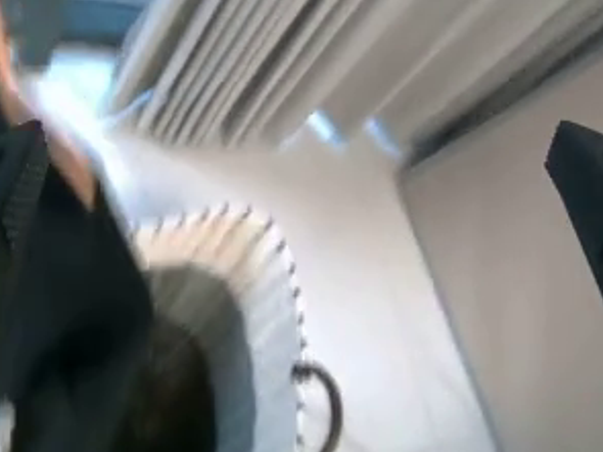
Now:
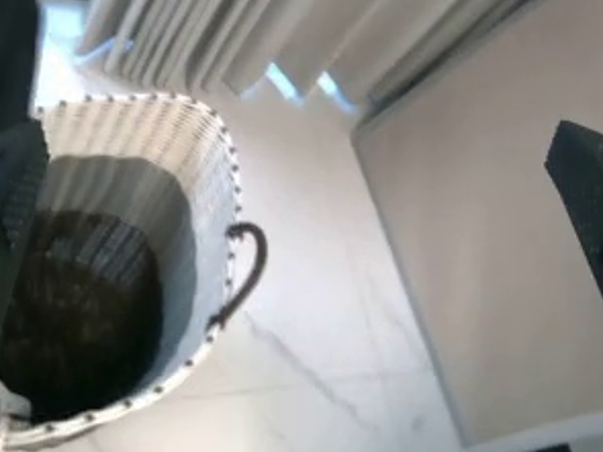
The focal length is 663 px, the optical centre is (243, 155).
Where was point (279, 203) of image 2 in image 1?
[322, 254]
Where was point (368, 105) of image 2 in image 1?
[413, 146]
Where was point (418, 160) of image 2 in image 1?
[470, 213]
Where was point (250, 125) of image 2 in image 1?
[292, 178]
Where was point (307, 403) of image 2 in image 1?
out of view
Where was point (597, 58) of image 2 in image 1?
out of view
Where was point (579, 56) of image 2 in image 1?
out of view
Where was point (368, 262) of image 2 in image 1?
[419, 321]
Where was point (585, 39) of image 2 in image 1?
out of view
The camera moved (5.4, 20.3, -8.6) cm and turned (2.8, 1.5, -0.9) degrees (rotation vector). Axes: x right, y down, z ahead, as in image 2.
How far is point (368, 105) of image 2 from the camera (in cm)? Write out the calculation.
Match in image 1: (413, 146)
Lens distortion: small
Corrected for the turn = (413, 146) rotated by (-2.8, -1.5, 0.9) degrees = (395, 181)
Parallax in y = 181 - 105 = 76 px
Pixels from centre = 181 - 155 = 26 px
Depth = (focal length * move down - pixels from centre * move ahead) / parallax = (663 * 20.3 - 26 * (-8.6)) / 76 = (13458.9 - (-223.6)) / 76 = 13682.5 / 76 = 180.0 cm
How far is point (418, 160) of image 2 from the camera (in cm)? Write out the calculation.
Match in image 1: (470, 213)
Lens distortion: small
Corrected for the turn = (470, 213) rotated by (-2.8, -1.5, 0.9) degrees = (451, 249)
Parallax in y = 249 - 160 = 89 px
Pixels from centre = 249 - 155 = 94 px
Depth = (focal length * move down - pixels from centre * move ahead) / parallax = (663 * 20.3 - 94 * (-8.6)) / 89 = (13458.9 - (-808.4)) / 89 = 14267.3 / 89 = 160.3 cm
